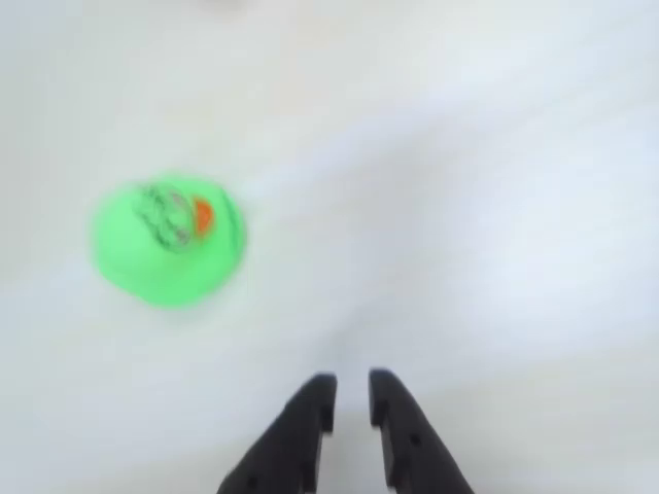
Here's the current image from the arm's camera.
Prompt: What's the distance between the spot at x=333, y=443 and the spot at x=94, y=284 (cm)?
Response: 15.0 centimeters.

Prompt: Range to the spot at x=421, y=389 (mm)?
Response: 134 millimeters.

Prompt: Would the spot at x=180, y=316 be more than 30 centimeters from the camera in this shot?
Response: No.

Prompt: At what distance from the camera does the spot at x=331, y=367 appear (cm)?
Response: 14.6 centimeters.

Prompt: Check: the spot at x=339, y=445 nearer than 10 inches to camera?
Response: Yes.

